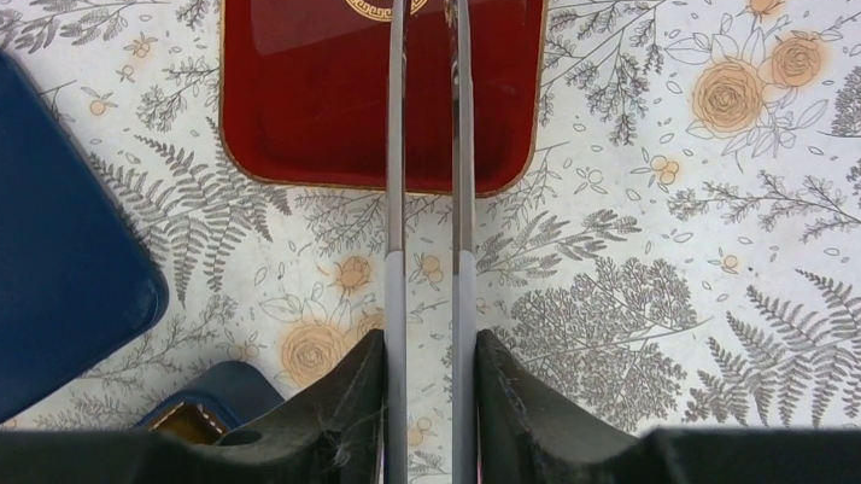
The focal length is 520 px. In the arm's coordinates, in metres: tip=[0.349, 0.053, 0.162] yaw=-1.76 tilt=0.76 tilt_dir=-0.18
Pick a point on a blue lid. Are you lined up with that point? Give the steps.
Blue lid: at (42, 290)
Spot straight below the gripper: (437, 279)
Gap right in the picture ≈ -0.235 m
Gap up in the picture ≈ -0.004 m
Picture right, in the arm's axes = (cos(yaw), sin(yaw)) = (cos(-1.76), sin(-1.76)) = (-0.188, -0.982)
Picture up, in the arm's axes = (-sin(yaw), cos(yaw)) = (0.982, -0.188)
Move = gap right × picture right + gap up × picture up = -0.235 × (-0.188, -0.982) + (-0.004) × (0.982, -0.188) = (0.040, 0.232) m
Target = tip + move = (0.349, 0.053) + (0.040, 0.232) = (0.389, 0.285) m
Distance to move = √(0.040² + 0.232²) = 0.235 m
Lined up (within 0.02 m)? 0.235 ≥ 0.02, so no
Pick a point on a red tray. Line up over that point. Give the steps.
Red tray: at (305, 29)
Spot straight below the gripper: (437, 279)
Gap right in the picture ≈ -0.072 m
Gap up in the picture ≈ 0.140 m
Picture right, in the arm's axes = (cos(yaw), sin(yaw)) = (cos(-1.76), sin(-1.76)) = (-0.188, -0.982)
Picture up, in the arm's axes = (-sin(yaw), cos(yaw)) = (0.982, -0.188)
Move = gap right × picture right + gap up × picture up = -0.072 × (-0.188, -0.982) + 0.140 × (0.982, -0.188) = (0.151, 0.044) m
Target = tip + move = (0.349, 0.053) + (0.151, 0.044) = (0.500, 0.097) m
Distance to move = √(0.151² + 0.044²) = 0.157 m
Already lined up (within 0.02 m)? 0.157 ≥ 0.02, so no
